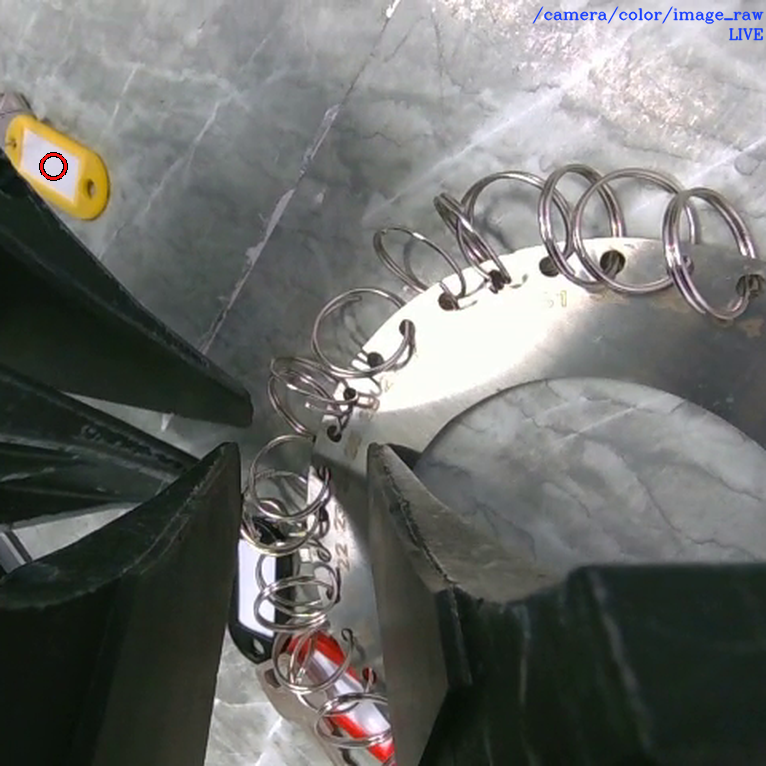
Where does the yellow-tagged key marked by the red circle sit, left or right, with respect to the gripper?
left
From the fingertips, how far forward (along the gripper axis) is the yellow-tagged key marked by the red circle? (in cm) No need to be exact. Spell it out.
ten centimetres
